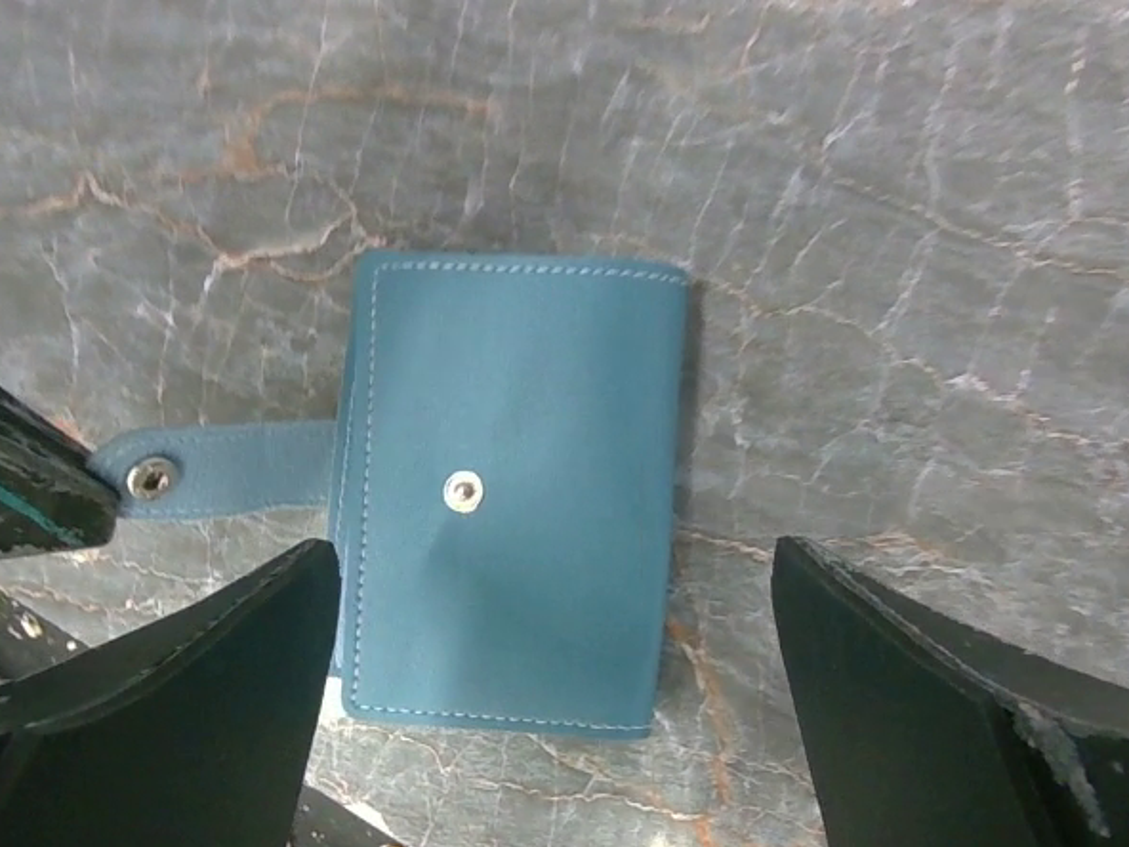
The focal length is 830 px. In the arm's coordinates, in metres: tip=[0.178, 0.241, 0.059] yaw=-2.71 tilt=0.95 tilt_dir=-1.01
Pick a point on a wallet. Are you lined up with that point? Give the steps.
Wallet: at (491, 462)
Spot straight below the gripper: (581, 547)
Offset right in the picture: about -0.019 m
Offset up in the picture: about 0.019 m
Picture right, in the arm's axes = (cos(yaw), sin(yaw)) = (cos(-2.71), sin(-2.71)) = (-0.908, -0.418)
Picture up, in the arm's axes = (-sin(yaw), cos(yaw)) = (0.418, -0.908)
Move = offset right * picture right + offset up * picture up = -0.019 * (-0.908, -0.418) + 0.019 * (0.418, -0.908) = (0.025, -0.009) m
Target = tip + move = (0.178, 0.241) + (0.025, -0.009) = (0.203, 0.232) m
Length of the move = sqrt(0.025^2 + (-0.009)^2) = 0.027 m
Lined up (within 0.02 m)? 0.027 >= 0.02, so no
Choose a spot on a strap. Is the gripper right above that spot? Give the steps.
Strap: at (187, 472)
Spot straight below the gripper: (581, 547)
Offset right in the picture: about -0.077 m
Offset up in the picture: about 0.017 m
Picture right, in the arm's axes = (cos(yaw), sin(yaw)) = (cos(-2.71), sin(-2.71)) = (-0.908, -0.418)
Picture up, in the arm's axes = (-sin(yaw), cos(yaw)) = (0.418, -0.908)
Move = offset right * picture right + offset up * picture up = -0.077 * (-0.908, -0.418) + 0.017 * (0.418, -0.908) = (0.077, 0.017) m
Target = tip + move = (0.178, 0.241) + (0.077, 0.017) = (0.255, 0.258) m
Length of the move = sqrt(0.077^2 + 0.017^2) = 0.079 m
Lined up (within 0.02 m)? 0.079 >= 0.02, so no
